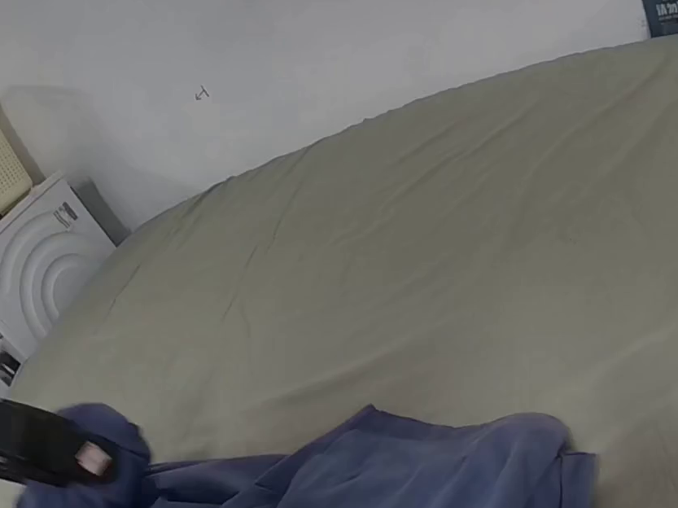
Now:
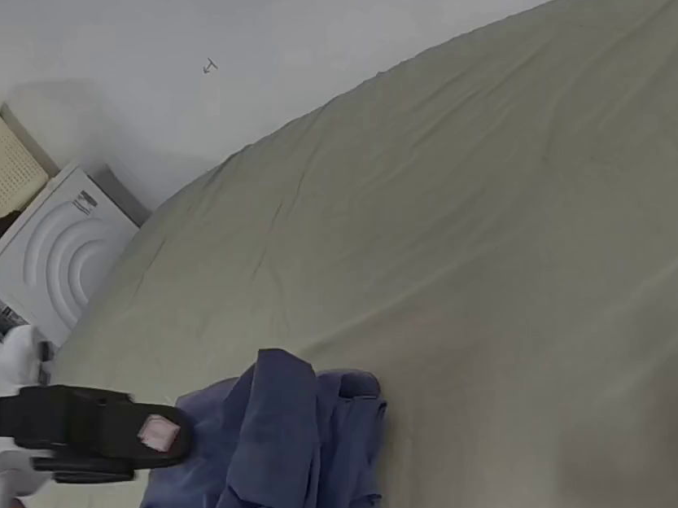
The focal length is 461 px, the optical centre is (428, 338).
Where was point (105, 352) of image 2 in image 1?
[71, 374]
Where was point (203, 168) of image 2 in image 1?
[184, 194]
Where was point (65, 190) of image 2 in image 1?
[47, 200]
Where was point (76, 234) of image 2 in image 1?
[54, 245]
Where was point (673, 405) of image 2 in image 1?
[616, 487]
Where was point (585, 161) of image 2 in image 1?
[555, 236]
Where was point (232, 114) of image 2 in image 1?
[218, 144]
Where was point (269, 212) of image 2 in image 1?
[244, 252]
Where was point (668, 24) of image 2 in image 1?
[650, 97]
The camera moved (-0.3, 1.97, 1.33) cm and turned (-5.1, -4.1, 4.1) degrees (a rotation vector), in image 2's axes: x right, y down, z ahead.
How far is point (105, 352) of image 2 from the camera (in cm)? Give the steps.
Match in image 1: (71, 374)
Lens distortion: too large to triangulate
Depth by eye ≈ 74.2 cm
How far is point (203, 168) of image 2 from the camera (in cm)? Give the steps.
Match in image 1: (184, 194)
Lens distortion: too large to triangulate
Depth by eye ≈ 139.4 cm
